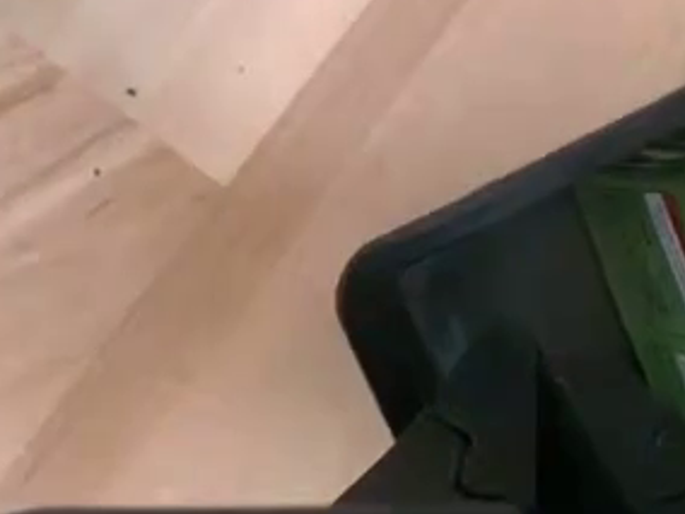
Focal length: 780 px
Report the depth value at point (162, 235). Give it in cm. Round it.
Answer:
14
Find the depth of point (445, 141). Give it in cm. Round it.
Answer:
15
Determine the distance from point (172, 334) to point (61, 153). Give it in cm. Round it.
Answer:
4
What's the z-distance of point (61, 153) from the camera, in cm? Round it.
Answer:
13
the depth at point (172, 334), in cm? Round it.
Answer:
14
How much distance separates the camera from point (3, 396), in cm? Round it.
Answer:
14
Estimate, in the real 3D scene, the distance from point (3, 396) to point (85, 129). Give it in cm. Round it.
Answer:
5
